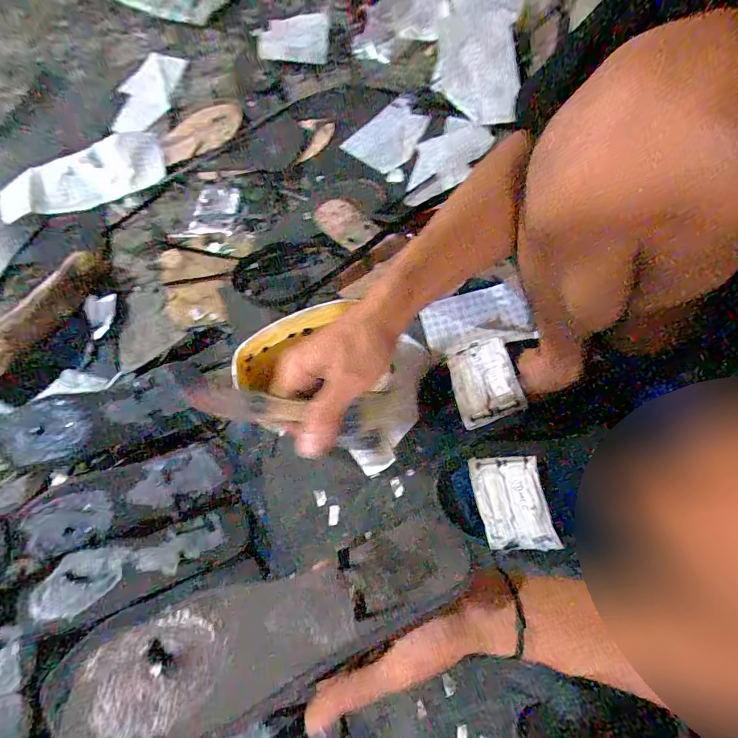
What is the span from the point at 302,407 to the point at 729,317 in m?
0.382

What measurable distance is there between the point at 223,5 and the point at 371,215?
69.1cm

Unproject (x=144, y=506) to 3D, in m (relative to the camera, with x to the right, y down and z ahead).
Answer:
(-0.289, 0.178, 0.527)

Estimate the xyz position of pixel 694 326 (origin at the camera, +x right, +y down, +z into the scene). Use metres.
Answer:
(0.300, -0.039, 0.394)

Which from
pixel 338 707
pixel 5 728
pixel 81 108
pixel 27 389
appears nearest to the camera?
pixel 338 707

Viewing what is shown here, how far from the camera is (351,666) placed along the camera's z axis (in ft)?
0.787

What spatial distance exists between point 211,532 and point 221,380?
205mm

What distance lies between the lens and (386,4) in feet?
2.661

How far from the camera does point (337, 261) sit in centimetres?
64.1

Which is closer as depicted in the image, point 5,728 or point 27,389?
point 5,728

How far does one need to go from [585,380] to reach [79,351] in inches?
27.32

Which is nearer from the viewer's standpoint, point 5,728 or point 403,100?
point 5,728

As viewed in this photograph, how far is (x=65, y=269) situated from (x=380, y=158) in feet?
1.764

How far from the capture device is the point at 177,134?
0.777 m

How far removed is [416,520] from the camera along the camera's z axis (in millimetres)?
527

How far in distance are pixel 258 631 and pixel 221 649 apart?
0.024 meters

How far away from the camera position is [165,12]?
894 mm

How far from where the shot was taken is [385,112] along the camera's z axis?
0.765 meters

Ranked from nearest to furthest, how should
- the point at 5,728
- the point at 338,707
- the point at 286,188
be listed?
the point at 338,707
the point at 5,728
the point at 286,188

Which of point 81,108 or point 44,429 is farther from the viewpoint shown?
point 81,108

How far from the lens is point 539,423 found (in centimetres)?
51.0

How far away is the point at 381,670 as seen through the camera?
9.50 inches

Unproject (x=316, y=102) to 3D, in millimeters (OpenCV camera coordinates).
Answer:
(-100, -506, 814)
